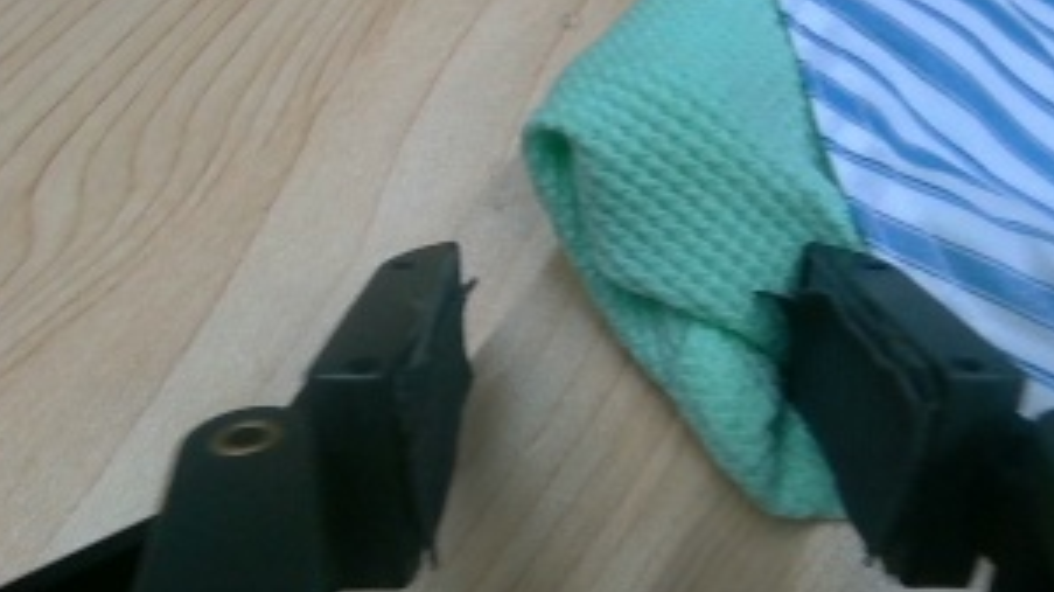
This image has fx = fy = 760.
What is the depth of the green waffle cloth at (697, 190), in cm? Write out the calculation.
True size ≈ 4.2 cm
Edges: (530, 171), (846, 208)
Size in the image = √((846 − 530)² + (208 − 171)²) = 318 px
Depth = focal length × true size ÷ size in the image = 760 × 4.2 ÷ 318 = 10.0 cm
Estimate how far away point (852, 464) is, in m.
0.082
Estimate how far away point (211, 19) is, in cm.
13.8
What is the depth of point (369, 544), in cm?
7.4
